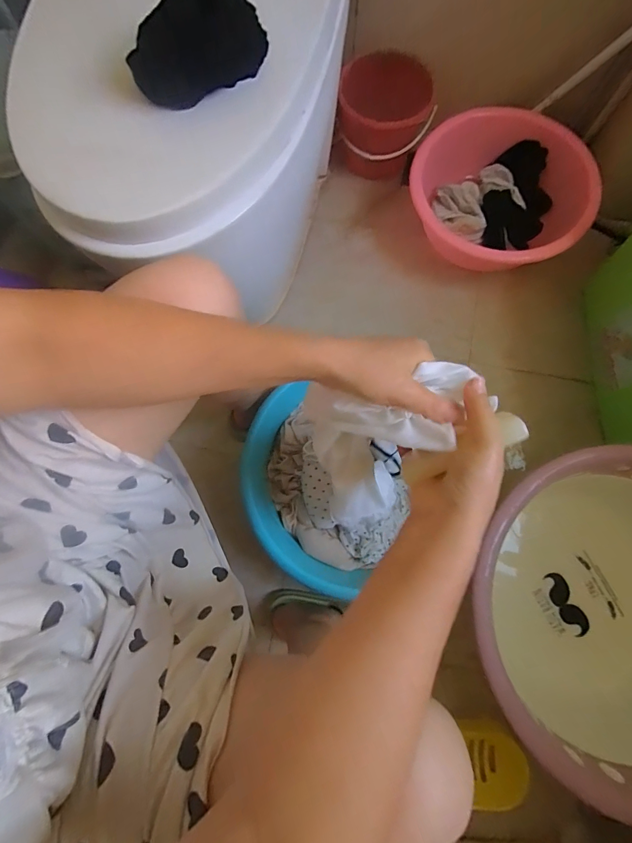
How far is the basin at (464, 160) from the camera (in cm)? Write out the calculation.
Edges: (408, 186), (602, 186)
Actual size ≈ 42.7 cm
Size in the image = 602 - 408 = 194 px
Focal length ≈ 370 px
Depth = focal length × actual size / size in the image = 370 × 42.7 / 194 = 81.4 cm
